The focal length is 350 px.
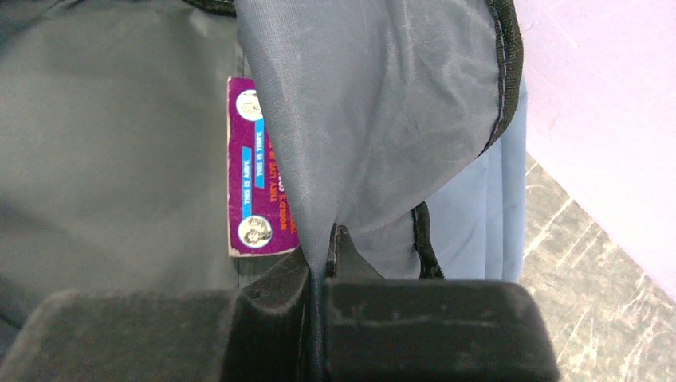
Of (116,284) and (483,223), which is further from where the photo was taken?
(483,223)

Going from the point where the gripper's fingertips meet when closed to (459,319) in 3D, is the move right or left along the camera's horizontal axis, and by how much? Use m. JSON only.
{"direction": "right", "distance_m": 0.017}

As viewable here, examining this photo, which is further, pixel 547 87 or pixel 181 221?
pixel 547 87

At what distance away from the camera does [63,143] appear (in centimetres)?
22.2

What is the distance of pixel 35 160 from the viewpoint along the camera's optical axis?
21.4 centimetres

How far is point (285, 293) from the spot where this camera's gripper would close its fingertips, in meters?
0.073

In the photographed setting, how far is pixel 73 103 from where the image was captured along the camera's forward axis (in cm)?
22.7

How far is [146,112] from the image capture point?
0.243 m

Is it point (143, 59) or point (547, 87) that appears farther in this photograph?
point (547, 87)

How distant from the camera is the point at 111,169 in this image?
23.2 centimetres

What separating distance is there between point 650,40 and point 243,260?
343 mm

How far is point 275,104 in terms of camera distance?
110 mm

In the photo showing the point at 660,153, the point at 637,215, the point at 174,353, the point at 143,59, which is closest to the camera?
the point at 174,353

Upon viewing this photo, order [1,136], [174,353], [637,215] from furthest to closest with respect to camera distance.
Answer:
[637,215]
[1,136]
[174,353]

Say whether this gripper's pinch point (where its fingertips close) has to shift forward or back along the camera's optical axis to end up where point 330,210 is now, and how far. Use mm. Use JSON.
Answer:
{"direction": "back", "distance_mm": 34}

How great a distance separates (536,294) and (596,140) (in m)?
0.177

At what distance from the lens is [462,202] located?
0.835ft

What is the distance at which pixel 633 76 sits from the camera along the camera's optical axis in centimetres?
28.2

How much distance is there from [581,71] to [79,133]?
0.398m

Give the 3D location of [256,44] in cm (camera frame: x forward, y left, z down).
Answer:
(11.1, 2.8, -4.7)

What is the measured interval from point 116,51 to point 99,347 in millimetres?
274

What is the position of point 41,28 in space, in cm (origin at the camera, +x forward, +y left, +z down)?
(22.6, 20.0, -10.7)

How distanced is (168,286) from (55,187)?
95mm

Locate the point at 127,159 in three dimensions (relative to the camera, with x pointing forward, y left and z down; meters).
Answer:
(0.236, 0.149, -0.021)

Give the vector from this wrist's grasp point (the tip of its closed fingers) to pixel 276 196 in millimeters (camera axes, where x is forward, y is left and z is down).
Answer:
(98, 43, -13)

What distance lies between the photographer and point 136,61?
24.4 cm

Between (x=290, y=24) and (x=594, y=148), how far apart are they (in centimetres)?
36.9
